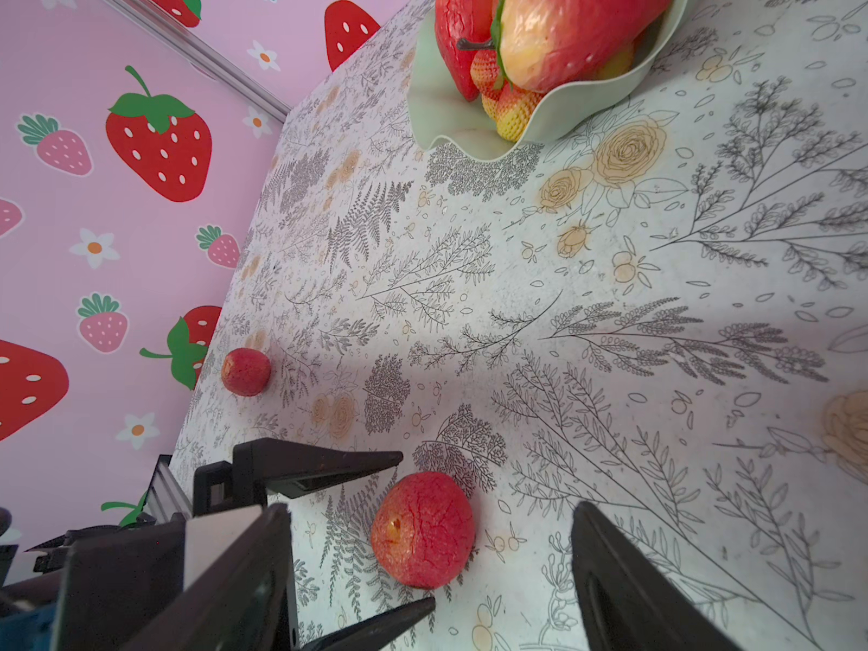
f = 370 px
**Question:** Based on real dimensions, which is larger, the strawberry at pixel (x=160, y=136) or the rough red round fruit at pixel (x=423, y=532)?
**Answer:** the strawberry

**Question:** To reach where the pale green fruit bowl at pixel (x=449, y=118) sits, must the strawberry at pixel (x=160, y=136) move closer to the camera or farther from the camera?
**Answer:** closer

**Question:** Which way, left or right, should the strawberry at pixel (x=160, y=136) be dragged across the image to reach the pale green fruit bowl at pixel (x=449, y=118)?
**Answer:** right

